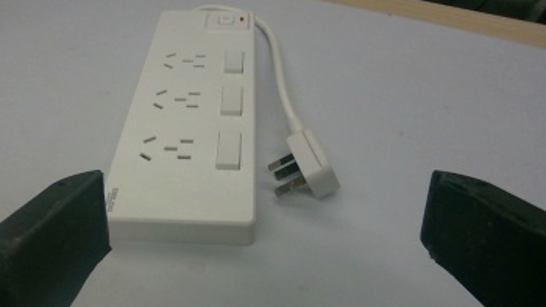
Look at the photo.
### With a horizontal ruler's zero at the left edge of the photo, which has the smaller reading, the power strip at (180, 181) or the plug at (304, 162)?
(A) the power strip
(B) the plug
A

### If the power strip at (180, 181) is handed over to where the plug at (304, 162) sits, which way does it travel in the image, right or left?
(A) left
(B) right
B

